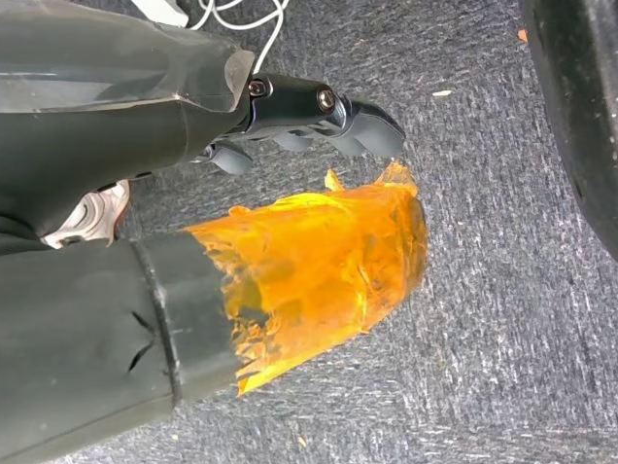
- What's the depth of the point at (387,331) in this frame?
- The distance from the camera to the point at (387,331) is 642 mm.
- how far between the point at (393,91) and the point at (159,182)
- The point at (393,91) and the point at (159,182) are 499 mm apart.
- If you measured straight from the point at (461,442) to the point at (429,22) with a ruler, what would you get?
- The point at (461,442) and the point at (429,22) are 587 mm apart.
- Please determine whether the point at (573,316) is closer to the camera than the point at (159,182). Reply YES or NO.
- YES.
